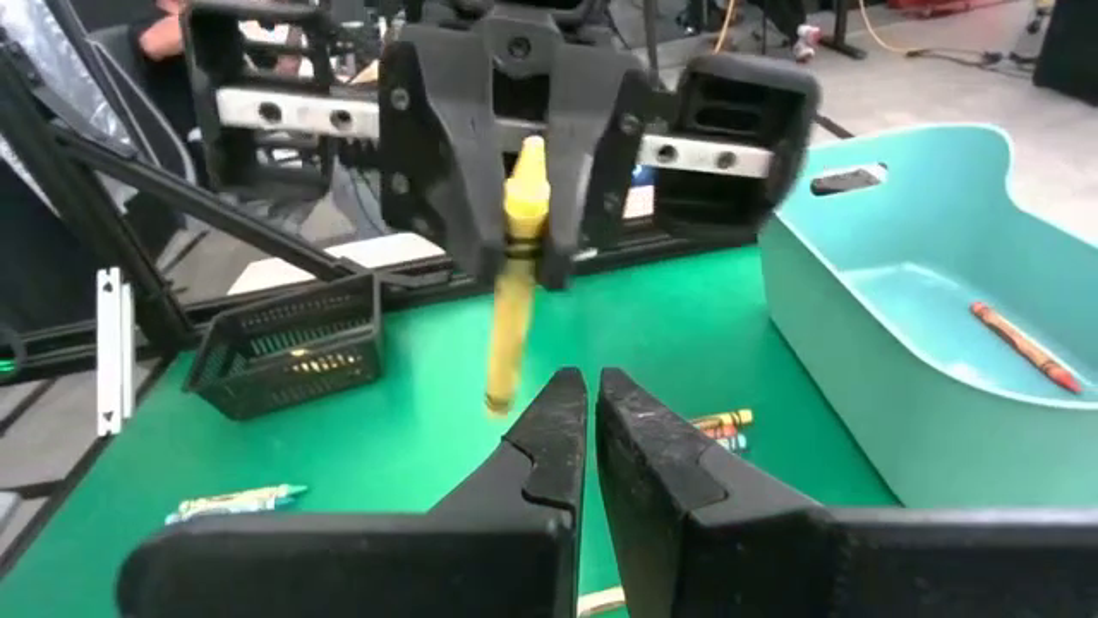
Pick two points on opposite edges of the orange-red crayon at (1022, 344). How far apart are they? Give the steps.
Real size ~ 8.9 cm
Endpoints: (973, 302), (1079, 392)
Size in the image = sqrt((1079 - 973)**2 + (392 - 302)**2) = 139 px
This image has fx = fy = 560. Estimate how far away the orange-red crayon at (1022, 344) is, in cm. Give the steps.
Distance from the camera = focal length * real size / size in the image = 560 * 8.9 / 139 = 35.9 cm
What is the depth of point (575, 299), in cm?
52.4
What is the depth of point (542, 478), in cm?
6.5
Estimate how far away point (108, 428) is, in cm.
48.7
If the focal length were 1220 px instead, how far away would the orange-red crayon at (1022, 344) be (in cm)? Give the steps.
Distance from the camera = focal length * real size / size in the image = 1220 * 8.9 / 139 = 78.1 cm
